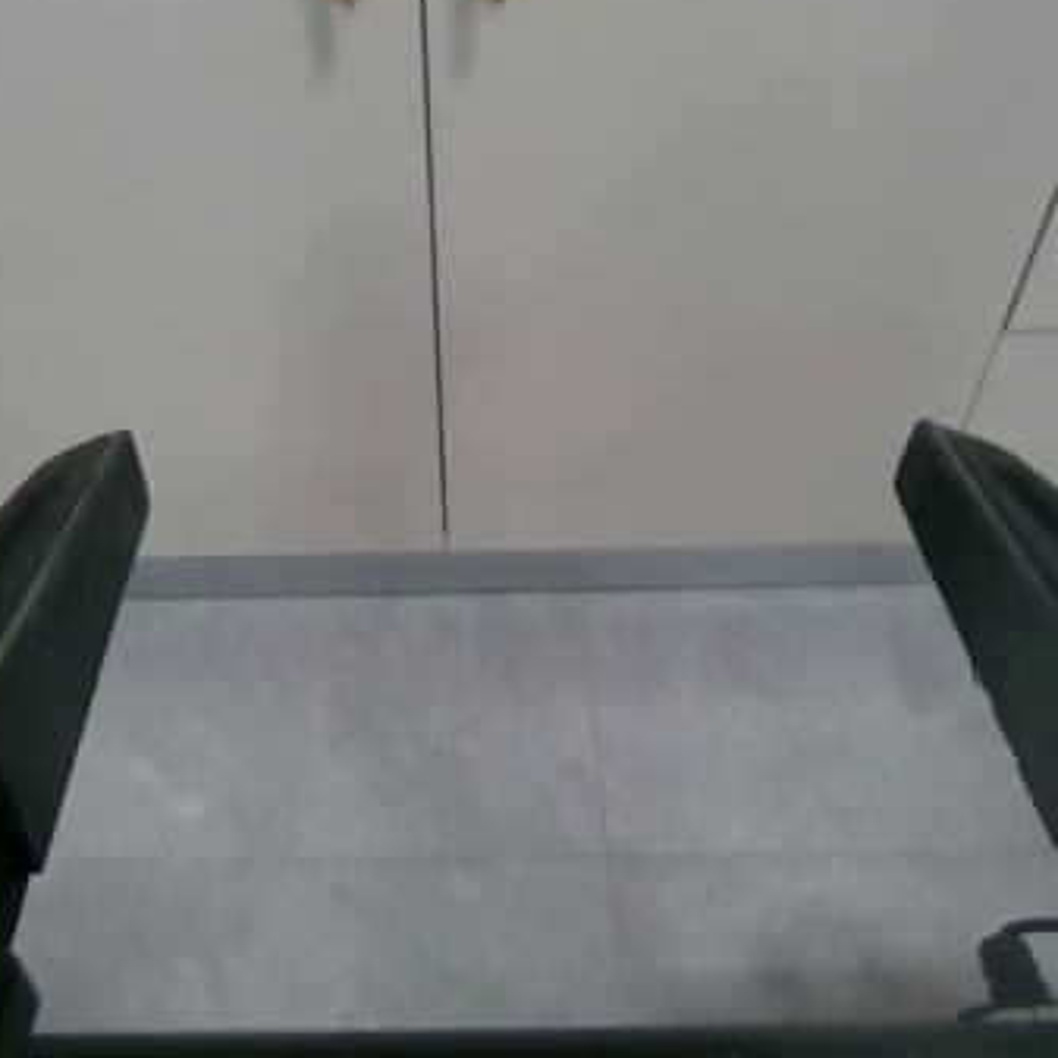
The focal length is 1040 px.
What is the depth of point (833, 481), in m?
0.885
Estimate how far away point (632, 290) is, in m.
0.745
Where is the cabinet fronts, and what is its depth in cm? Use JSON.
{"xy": [704, 211], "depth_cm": 70.0}
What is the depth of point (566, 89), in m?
0.639
